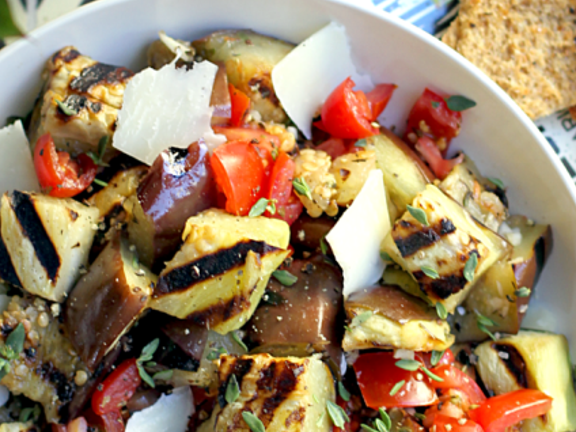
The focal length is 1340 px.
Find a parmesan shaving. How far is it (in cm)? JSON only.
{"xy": [165, 109], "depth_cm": 37.4}
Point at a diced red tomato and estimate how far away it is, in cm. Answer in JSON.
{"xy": [510, 409], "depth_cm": 39.6}
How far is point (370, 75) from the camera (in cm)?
42.0
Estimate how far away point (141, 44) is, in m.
0.40
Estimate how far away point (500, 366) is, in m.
0.40
